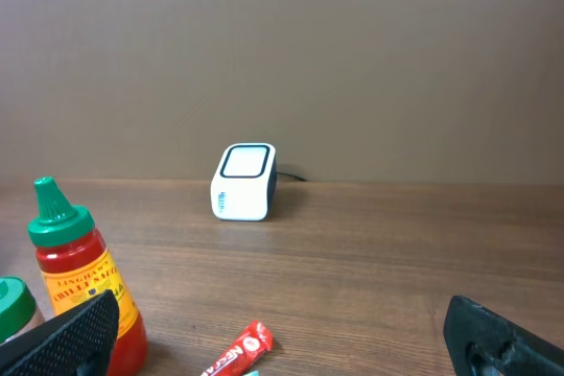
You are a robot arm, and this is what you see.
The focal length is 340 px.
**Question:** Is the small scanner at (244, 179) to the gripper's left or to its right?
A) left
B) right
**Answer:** A

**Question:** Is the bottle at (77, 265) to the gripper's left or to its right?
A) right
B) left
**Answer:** B

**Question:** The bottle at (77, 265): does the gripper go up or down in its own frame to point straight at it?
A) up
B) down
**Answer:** B

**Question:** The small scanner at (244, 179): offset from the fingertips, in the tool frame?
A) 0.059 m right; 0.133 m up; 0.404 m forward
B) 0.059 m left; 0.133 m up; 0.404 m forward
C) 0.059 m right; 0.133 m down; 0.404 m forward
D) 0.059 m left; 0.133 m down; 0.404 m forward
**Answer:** D

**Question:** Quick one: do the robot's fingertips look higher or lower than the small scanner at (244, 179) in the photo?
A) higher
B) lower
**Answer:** B

